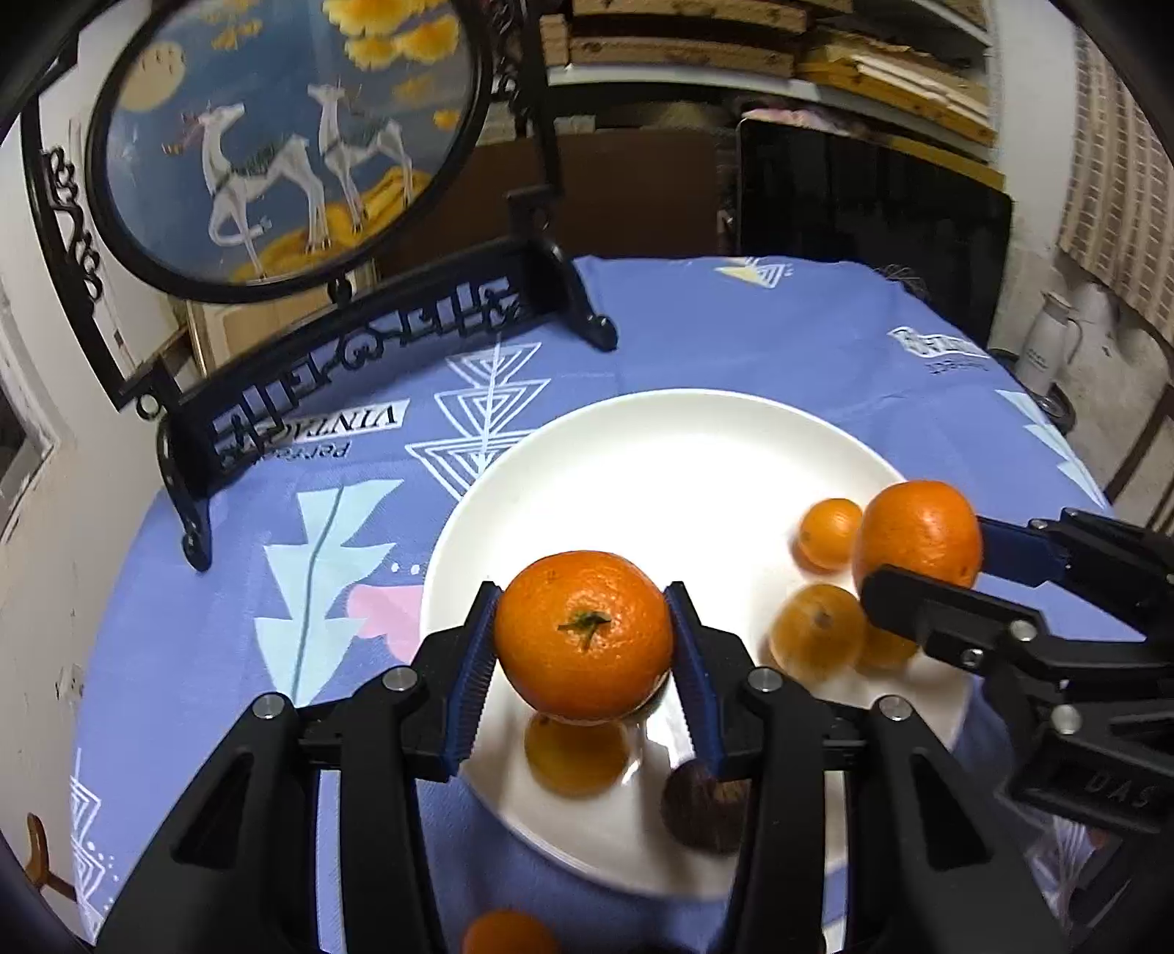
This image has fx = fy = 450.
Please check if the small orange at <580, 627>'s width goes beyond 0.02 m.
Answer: Yes
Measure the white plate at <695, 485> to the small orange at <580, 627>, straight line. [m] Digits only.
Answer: 0.172
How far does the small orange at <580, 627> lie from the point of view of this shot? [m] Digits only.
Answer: 0.091
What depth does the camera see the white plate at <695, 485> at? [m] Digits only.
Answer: 0.248
